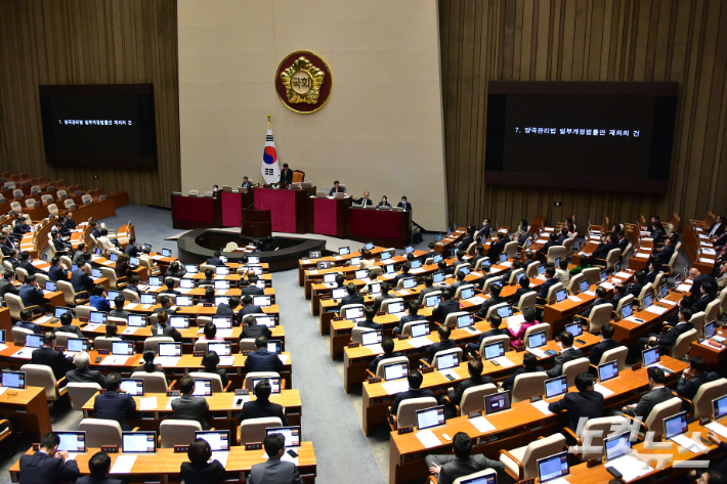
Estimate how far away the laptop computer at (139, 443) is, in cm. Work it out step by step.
Opposite edges: (121, 441), (156, 441)
Actual size: about 31.2 cm
Size in pixels = 156 - 121 = 35 px
Focal length: about 540 px
Depth = focal length * actual size / size in pixels = 540 * 31.2 / 35 = 481.4 cm
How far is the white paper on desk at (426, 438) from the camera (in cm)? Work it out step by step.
Opposite edges: (415, 433), (442, 443)
Actual size: about 27.5 cm
Size in pixels = sqrt((442 - 415)^2 + (443 - 433)^2) = 29 px
Depth = focal length * actual size / size in pixels = 540 * 27.5 / 29 = 512.1 cm
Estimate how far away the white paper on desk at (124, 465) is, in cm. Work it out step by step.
Opposite edges: (109, 473), (136, 455)
Actual size: about 29.1 cm
Size in pixels = sqrt((136 - 109)^2 + (473 - 455)^2) = 32 px
Depth = focal length * actual size / size in pixels = 540 * 29.1 / 32 = 491.1 cm
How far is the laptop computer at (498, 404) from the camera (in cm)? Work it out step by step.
Opposite edges: (484, 405), (509, 399)
Actual size: about 27.2 cm
Size in pixels = sqrt((509 - 484)^2 + (405 - 399)^2) = 26 px
Depth = focal length * actual size / size in pixels = 540 * 27.2 / 26 = 564.9 cm
